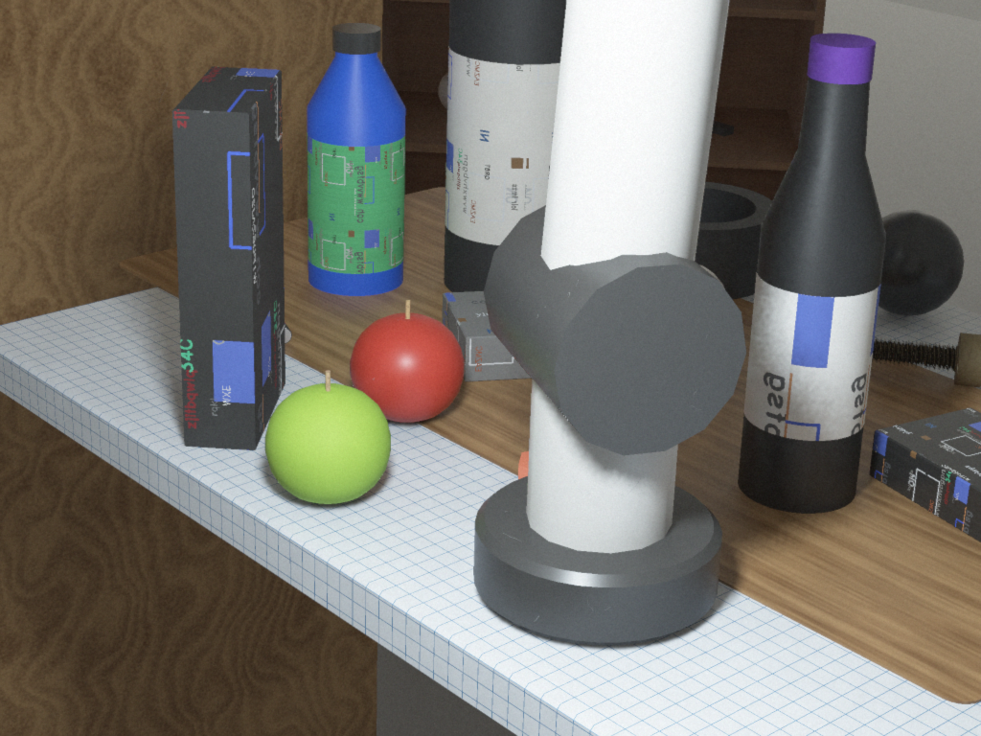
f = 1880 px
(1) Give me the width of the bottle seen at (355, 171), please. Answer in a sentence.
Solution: Width-wise, the bottle seen at (355, 171) comes in at 6.0 cm.
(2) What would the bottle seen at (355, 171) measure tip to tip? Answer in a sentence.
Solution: The length of the bottle seen at (355, 171) is about 17.0 cm.
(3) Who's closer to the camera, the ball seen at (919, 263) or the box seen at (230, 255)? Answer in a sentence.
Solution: Checking the ball seen at (919, 263) against the box seen at (230, 255), the one with less depth is the box.
